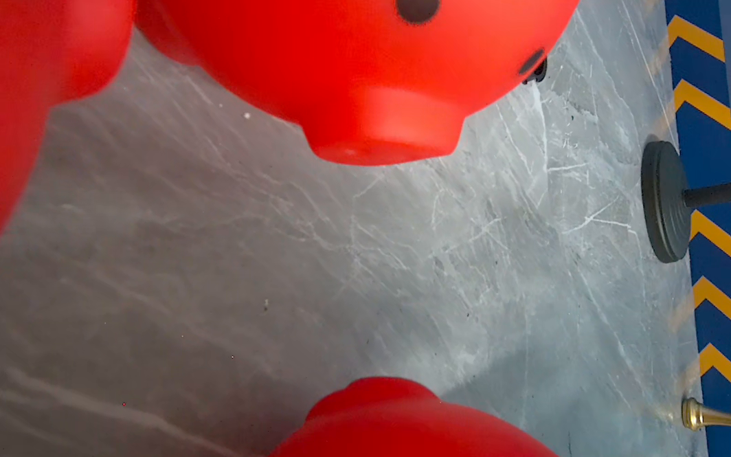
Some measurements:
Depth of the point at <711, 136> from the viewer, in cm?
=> 56.3
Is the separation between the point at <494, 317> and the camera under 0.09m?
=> No
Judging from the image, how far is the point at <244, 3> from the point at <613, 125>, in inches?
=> 13.2
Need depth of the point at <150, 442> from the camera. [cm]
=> 11.1
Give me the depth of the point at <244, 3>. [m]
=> 0.081
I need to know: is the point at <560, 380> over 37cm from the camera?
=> No
